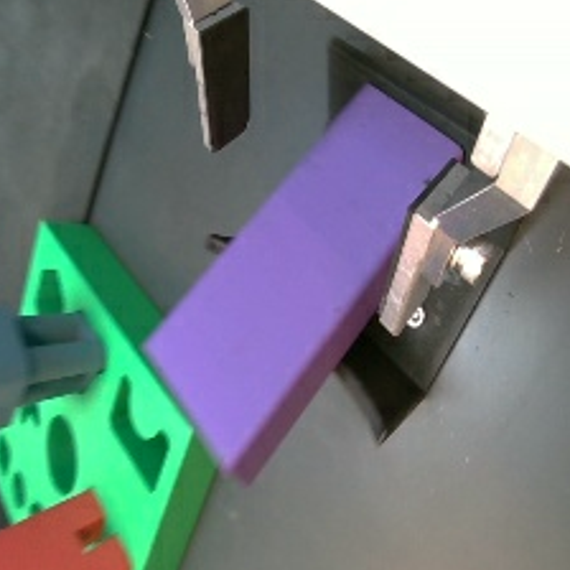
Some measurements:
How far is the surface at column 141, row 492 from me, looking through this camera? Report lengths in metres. 0.289 m
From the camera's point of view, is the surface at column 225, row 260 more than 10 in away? no
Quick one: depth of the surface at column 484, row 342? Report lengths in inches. 8.4 in
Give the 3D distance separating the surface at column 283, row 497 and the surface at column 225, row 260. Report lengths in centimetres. 16.0 cm
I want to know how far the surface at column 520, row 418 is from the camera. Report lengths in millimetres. 205 mm
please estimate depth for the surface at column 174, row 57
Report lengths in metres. 0.339 m
